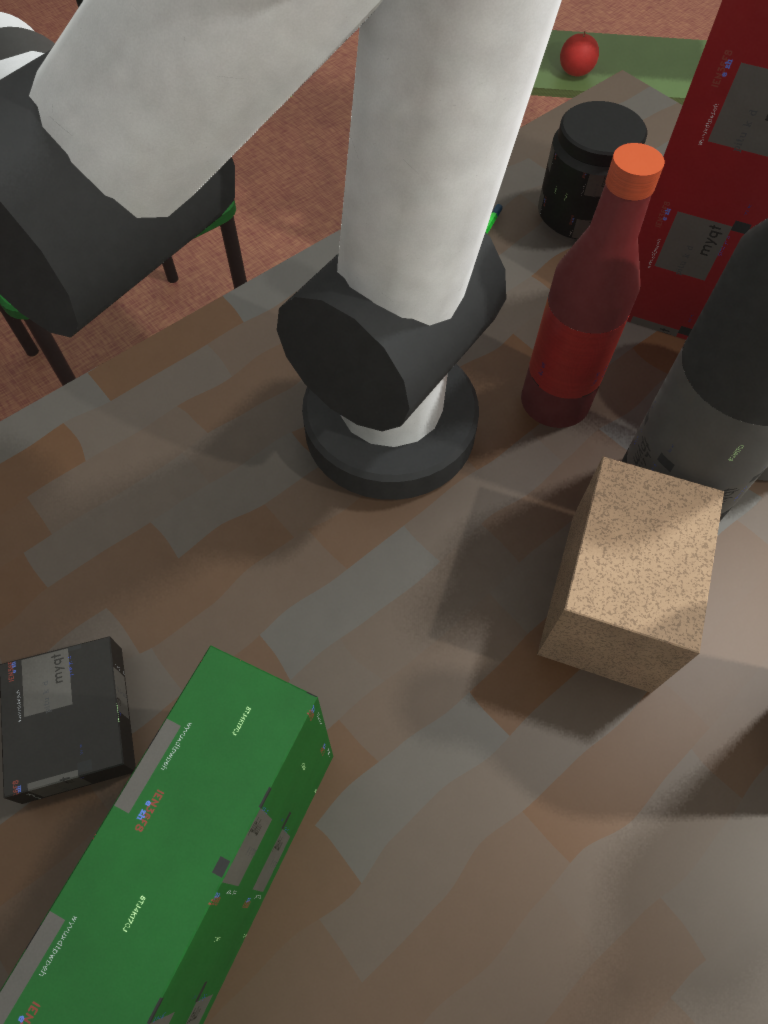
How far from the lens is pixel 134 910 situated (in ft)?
1.028

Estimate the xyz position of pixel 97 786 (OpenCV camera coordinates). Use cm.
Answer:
(-18.8, 18.0, 48.1)

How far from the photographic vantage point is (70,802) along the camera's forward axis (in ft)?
1.563

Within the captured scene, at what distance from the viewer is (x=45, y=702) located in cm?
47.9

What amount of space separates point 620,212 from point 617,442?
8.39 inches

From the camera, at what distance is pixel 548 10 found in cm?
29.3

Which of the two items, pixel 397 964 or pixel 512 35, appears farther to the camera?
pixel 397 964

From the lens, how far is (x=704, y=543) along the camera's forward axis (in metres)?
0.472

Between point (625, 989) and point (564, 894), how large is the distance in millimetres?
58

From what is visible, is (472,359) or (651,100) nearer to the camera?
(472,359)

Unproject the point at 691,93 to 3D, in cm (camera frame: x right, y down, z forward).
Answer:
(21.0, -28.5, 50.1)

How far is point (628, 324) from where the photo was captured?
0.681 meters

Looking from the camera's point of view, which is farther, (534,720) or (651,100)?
(651,100)

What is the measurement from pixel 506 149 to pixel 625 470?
0.230 m

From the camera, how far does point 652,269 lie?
62.6 cm

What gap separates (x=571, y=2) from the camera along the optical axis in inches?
97.77

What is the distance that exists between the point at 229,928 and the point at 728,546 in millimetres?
439
